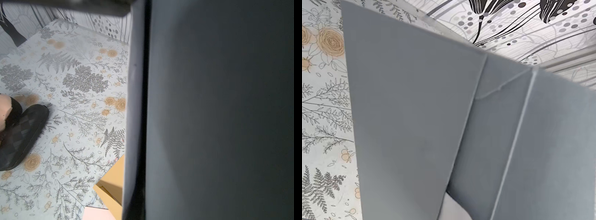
From this vantage point, how far off is the grey envelope seen at (425, 124) in cm? -> ~10.4cm
From this vantage point, how far off is pixel (465, 140) in cm? -> ~8.7cm
From this vantage point, how far off is pixel (544, 101) in cm? -> ~6.5cm
From this vantage point, how far off is pixel (499, 133) in cm? -> ~7.4cm
From this vantage point, how far off is pixel (303, 89) in cm? -> ~35.1cm
From this vantage point, how far off is pixel (500, 90) in cm? -> ~7.3cm
Length of the straight line joining the grey envelope seen at (425, 124) and pixel (544, 101) in cm? -> ~5.5cm
Pixel (331, 192) — depth in cm? -> ~34.5cm
